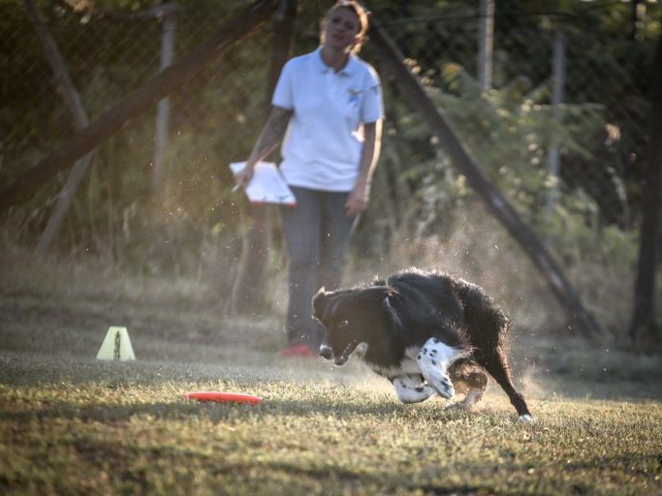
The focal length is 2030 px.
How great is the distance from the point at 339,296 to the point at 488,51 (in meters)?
14.3

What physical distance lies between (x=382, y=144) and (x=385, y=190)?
1.71 metres

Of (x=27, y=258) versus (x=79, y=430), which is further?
(x=27, y=258)

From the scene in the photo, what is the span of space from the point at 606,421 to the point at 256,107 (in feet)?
27.0

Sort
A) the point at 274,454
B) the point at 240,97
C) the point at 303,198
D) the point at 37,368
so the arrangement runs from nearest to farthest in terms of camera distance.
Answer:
the point at 274,454 < the point at 37,368 < the point at 303,198 < the point at 240,97

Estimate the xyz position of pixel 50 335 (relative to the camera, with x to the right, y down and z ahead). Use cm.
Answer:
(-200, 63, 1448)

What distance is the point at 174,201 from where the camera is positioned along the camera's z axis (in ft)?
61.0

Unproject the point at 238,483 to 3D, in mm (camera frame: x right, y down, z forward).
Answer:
(-310, 795, 6838)

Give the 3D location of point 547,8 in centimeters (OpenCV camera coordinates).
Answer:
(305, -338, 2860)

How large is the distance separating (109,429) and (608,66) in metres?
18.8

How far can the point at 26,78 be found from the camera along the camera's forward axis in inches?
636

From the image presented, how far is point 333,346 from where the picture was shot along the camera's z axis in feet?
35.7

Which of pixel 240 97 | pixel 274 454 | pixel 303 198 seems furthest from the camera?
pixel 240 97

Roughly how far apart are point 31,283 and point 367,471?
9319mm

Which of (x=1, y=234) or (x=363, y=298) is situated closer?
(x=363, y=298)

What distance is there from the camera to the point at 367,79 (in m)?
14.5

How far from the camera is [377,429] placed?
8.83 metres

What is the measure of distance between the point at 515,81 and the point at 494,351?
541 inches

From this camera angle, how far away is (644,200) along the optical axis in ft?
68.0

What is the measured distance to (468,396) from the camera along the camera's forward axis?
11.9m

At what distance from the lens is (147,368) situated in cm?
1169

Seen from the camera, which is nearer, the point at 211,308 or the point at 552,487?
the point at 552,487

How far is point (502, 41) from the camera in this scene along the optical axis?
27.2 metres
